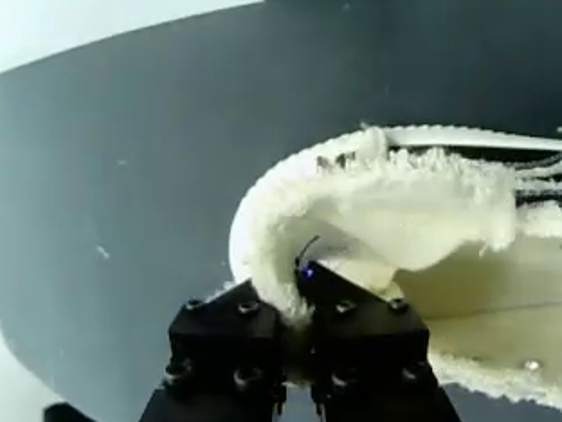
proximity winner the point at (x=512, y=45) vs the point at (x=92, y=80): The point at (x=512, y=45)
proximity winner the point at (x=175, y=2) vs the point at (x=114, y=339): The point at (x=175, y=2)
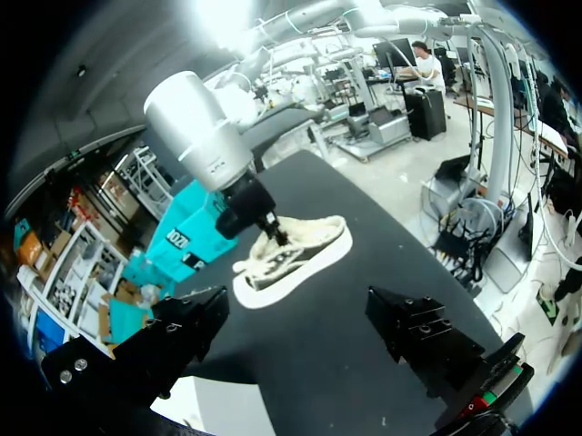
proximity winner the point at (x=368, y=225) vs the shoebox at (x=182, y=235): The point at (x=368, y=225)
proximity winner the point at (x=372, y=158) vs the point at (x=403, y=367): The point at (x=403, y=367)
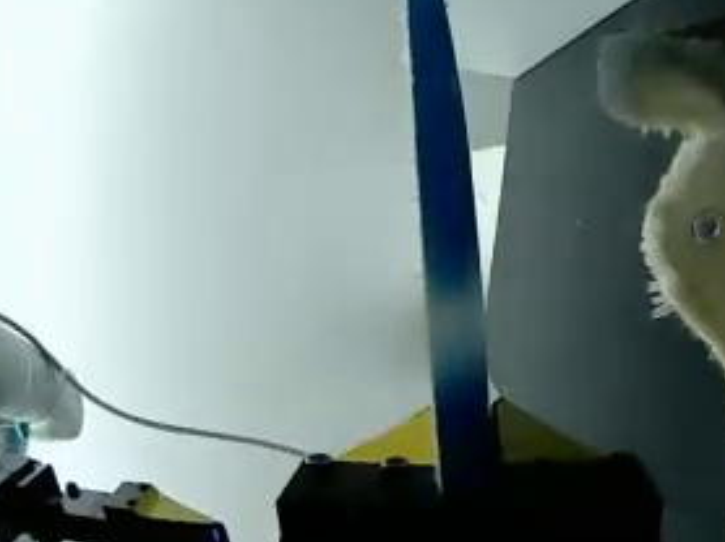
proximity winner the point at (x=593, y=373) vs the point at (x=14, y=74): The point at (x=593, y=373)
